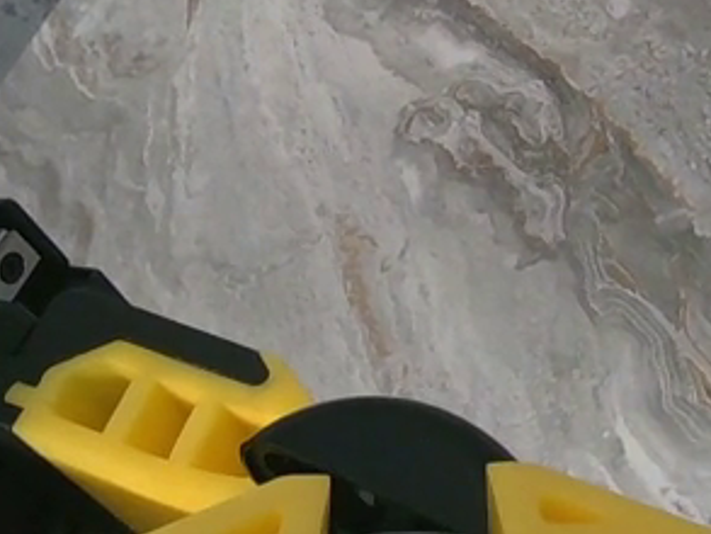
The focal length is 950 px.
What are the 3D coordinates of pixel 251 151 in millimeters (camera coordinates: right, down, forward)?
(-52, -58, 475)

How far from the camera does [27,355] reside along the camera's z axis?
0.556ft

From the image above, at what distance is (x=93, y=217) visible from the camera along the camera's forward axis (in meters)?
0.532

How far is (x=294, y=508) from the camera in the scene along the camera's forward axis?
85 mm

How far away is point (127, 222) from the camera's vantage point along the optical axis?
0.514 m

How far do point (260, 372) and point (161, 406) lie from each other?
1.8 cm

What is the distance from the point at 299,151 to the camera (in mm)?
456

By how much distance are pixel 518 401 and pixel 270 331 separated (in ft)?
0.417

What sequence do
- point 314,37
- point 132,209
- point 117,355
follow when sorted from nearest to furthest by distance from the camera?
point 117,355
point 314,37
point 132,209

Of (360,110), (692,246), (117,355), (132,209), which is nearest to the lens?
(117,355)

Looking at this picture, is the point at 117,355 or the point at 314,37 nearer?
the point at 117,355

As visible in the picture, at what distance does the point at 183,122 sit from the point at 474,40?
0.176 metres

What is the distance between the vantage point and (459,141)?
0.405 m

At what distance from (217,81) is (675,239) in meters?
0.266

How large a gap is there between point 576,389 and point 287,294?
0.146m

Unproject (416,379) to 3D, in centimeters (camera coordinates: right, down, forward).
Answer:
(2.5, 4.5, 38.9)

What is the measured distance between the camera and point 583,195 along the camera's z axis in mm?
366

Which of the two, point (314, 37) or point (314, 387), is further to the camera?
point (314, 37)

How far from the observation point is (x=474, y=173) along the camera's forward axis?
39.7cm

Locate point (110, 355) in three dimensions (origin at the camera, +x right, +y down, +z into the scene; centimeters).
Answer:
(-4.1, 1.4, 16.4)

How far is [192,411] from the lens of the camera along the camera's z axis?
0.520ft

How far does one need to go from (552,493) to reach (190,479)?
0.078 metres

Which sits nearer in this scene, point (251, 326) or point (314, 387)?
point (314, 387)
